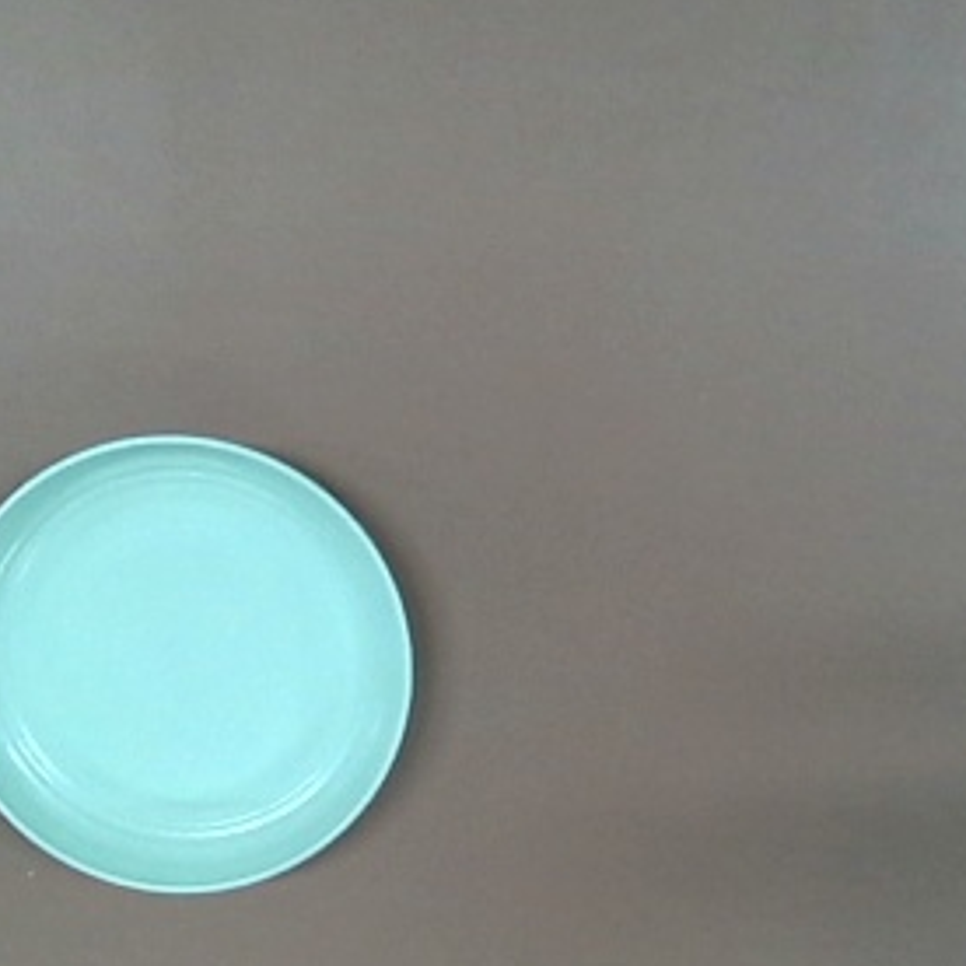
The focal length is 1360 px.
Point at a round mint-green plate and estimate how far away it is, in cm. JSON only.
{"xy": [173, 617], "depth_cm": 58.6}
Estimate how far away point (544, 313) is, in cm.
56.3
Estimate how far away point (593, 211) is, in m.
0.555
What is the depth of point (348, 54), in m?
0.544
